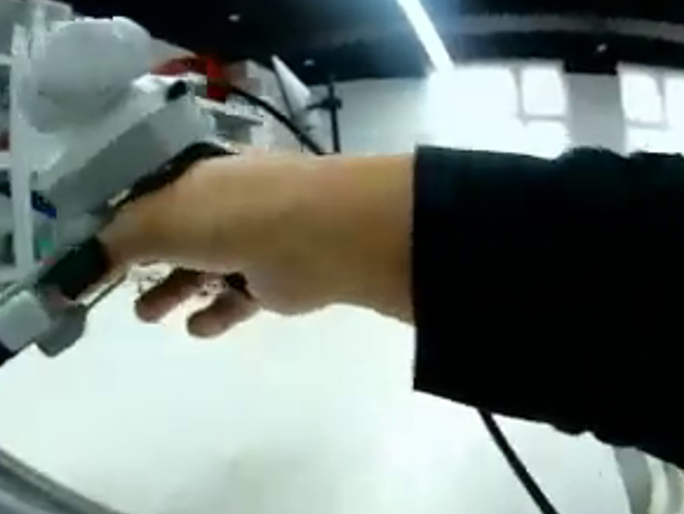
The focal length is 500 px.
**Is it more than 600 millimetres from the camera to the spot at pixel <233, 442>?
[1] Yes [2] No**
2

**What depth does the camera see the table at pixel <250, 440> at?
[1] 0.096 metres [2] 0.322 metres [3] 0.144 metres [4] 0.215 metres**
2

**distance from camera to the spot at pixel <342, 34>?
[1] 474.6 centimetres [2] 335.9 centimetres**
1

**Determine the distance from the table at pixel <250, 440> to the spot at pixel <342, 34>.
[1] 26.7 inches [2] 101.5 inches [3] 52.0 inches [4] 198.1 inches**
4

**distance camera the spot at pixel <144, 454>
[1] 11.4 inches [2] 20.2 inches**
1

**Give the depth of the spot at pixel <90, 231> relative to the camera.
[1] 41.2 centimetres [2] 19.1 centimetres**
2

